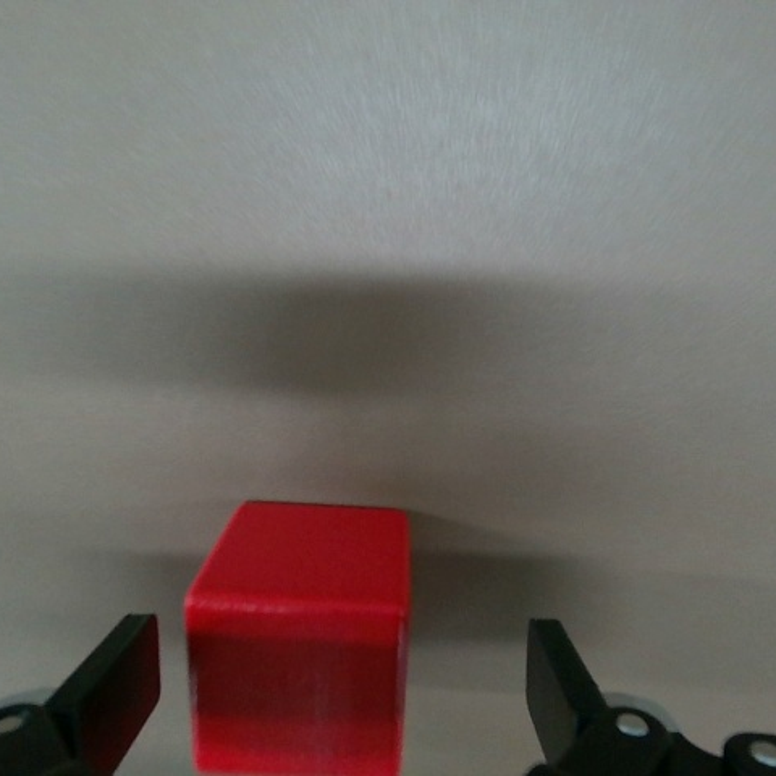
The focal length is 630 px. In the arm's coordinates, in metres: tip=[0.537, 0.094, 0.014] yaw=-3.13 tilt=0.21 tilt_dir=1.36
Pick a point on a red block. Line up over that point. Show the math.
Red block: at (299, 634)
Where the gripper would land: (345, 631)
Offset right in the image ≈ -0.006 m
Offset up in the image ≈ 0.021 m
Image right, in the arm's axes = (cos(yaw), sin(yaw)) = (cos(-3.13), sin(-3.13)) = (-1.000, -0.012)
Image up, in the arm's axes = (-sin(yaw), cos(yaw)) = (0.012, -1.000)
Move = offset right * image right + offset up * image up = -0.006 * (-1.000, -0.012) + 0.021 * (0.012, -1.000) = (0.006, -0.021) m
Goal = tip + move = (0.537, 0.094) + (0.006, -0.021) = (0.543, 0.073) m
Length of the move = sqrt(0.006^2 + (-0.021)^2) = 0.022 m
Lined up to begin with (within 0.02 m)? 0.022 >= 0.02, so no
